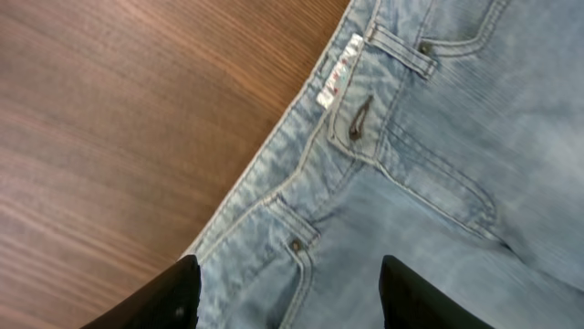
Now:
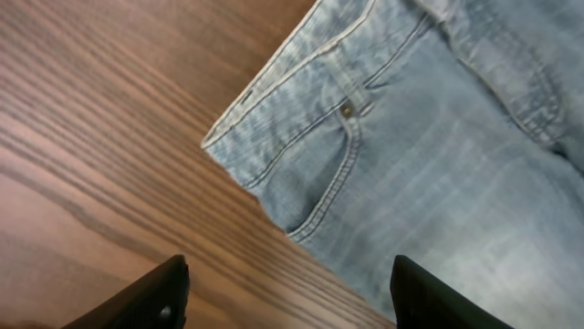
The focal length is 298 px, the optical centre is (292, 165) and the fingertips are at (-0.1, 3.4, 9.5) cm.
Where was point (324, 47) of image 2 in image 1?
[266, 199]
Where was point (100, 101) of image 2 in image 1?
[57, 264]
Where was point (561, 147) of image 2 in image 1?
[505, 243]
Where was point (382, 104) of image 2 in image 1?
[329, 235]
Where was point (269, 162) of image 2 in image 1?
[224, 306]
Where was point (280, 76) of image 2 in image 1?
[228, 226]
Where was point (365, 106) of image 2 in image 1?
[312, 239]
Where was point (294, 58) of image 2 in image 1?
[240, 206]
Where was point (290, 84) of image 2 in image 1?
[237, 234]
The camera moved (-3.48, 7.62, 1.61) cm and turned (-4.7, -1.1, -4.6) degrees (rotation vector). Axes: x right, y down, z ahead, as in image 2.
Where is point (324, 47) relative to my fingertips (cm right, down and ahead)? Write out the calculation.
Match in image 1: (266, 199)
Lens distortion: small
Without the rotation = (266, 199) rotated by (4.7, 1.1, 4.6) degrees = (270, 172)
Shift in y = 172 - 47 = 125 px
Pixels from centre = 172 - 165 = 7 px
Depth = (focal length * move down - pixels from centre * move ahead) / shift = (298 * 7.62 - 7 * 1.61) / 125 = (2270.76 - 11.27) / 125 = 2259.49 / 125 = 18.1 cm
Right of the camera = (x - centre x) * depth / focal length = (324 - 292) * 18.1 / 298 = 1.9 cm
Down from the camera = (y - centre y) * depth / focal length = (47 - 165) * 18.1 / 298 = -7.2 cm
From the fingertips = (right, down, depth) - fingertips = (1.9, -7.2, 18.1) - (-0.1, 3.4, 9.5) = (2.0, -10.6, 8.6) cm
Between the fingers? no
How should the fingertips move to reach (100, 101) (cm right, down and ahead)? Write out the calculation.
Match in image 1: (57, 264)
Lens distortion: small
Without the rotation = (57, 264) rotated by (4.7, 1.1, 4.6) degrees = (65, 218)
Shift in y = 218 - 101 = 117 px
Pixels from centre = 218 - 165 = 53 px
Depth = (focal length * move down - pixels from centre * move ahead) / shift = (298 * 7.62 - 53 * 1.61) / 117 = (2270.76 - 85.33) / 117 = 2185.43 / 117 = 18.7 cm
Right of the camera: about -12.3 cm
Down from the camera: about -4.0 cm
From the fingertips = (right, down, depth) - fingertips = (-12.3, -4.0, 18.7) - (-0.1, 3.4, 9.5) = (-12.2, -7.4, 9.2) cm
Between the fingers? no
